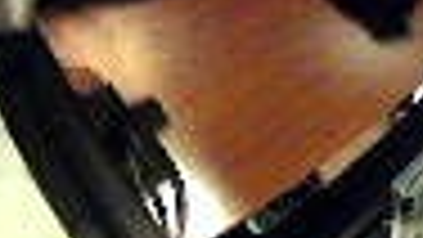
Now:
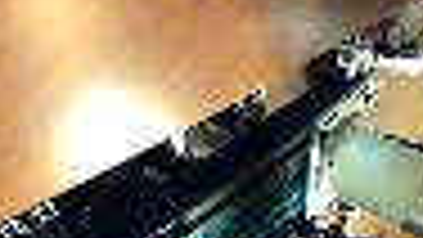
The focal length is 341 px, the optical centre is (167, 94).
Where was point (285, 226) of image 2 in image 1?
out of view
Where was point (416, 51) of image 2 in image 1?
out of view
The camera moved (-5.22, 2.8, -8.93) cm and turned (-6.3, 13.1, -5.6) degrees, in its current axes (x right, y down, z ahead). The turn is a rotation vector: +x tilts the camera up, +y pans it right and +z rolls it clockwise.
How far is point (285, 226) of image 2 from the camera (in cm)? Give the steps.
Match in image 1: out of view, so can't triangulate
Depth ~ 40.9 cm
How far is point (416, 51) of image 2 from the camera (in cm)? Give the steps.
Match in image 1: out of view, so can't triangulate
Depth ~ 87.5 cm
